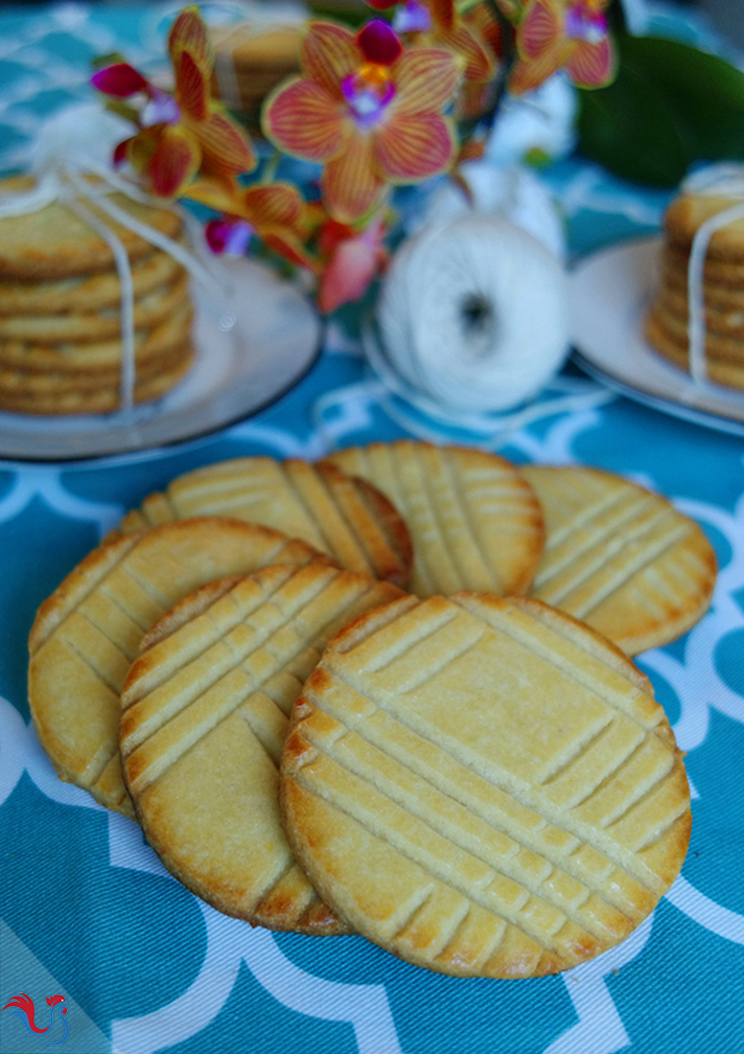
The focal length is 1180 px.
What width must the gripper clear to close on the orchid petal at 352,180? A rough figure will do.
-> 2 centimeters
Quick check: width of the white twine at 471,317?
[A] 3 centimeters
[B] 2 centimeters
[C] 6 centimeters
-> [C]
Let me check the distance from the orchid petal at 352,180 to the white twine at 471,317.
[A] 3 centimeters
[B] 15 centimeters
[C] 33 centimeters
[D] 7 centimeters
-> [D]
